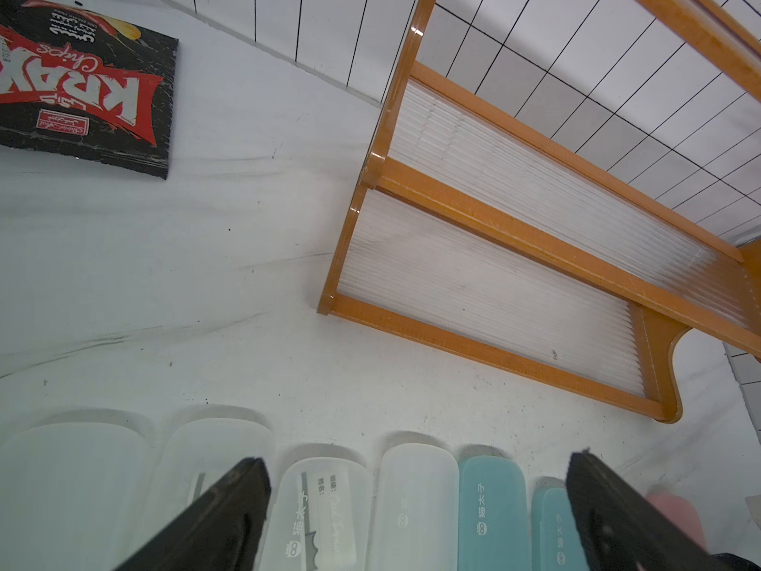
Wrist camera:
please estimate depth for the teal case seen at [495, 548]
Answer in centimetres. No need to be exact. Don't use digits. -> twenty-nine centimetres
what's the in-plane offset to the teal case seen at [495, 548] from the tool tip's line
Answer in centimetres. No need to be exact. Don't use digits. -> right eight centimetres / down twenty-five centimetres
